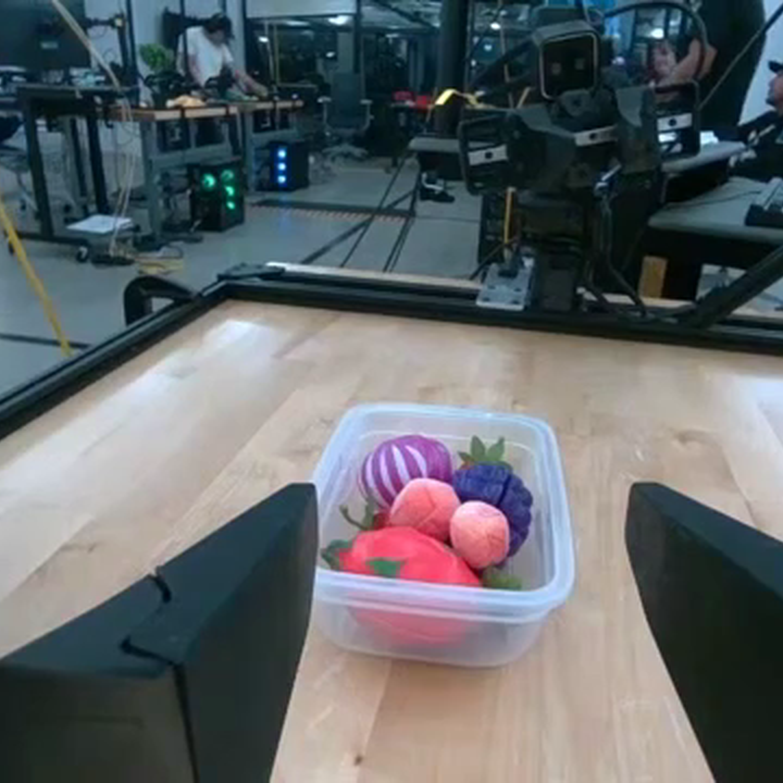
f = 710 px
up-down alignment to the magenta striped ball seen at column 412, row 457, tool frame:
10.4 centimeters down
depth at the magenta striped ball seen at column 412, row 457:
37.8 centimeters
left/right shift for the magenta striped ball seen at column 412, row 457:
1.3 centimeters to the left
